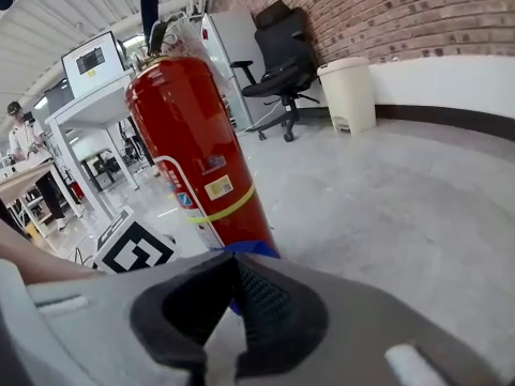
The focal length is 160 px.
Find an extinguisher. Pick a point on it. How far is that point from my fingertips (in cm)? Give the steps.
Where the fingertips would meet: at (225, 249), depth ≈ 10.7 cm
Extinguisher: at (191, 156), depth ≈ 18.7 cm
Ahead = object depth - fingertip depth = 18.7 - 10.7 = 8.0 cm
Right of the fingertips ≈ -4.5 cm
Down from the fingertips ≈ -7.3 cm
Total distance = √(ahead² + right² + down²) = √(8.0² + (-4.5)² + (-7.3)²) = 11.7 cm
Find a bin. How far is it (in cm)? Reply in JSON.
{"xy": [348, 94], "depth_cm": 68.5}
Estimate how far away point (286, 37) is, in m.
1.093
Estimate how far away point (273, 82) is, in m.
0.955
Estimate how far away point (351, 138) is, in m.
0.733
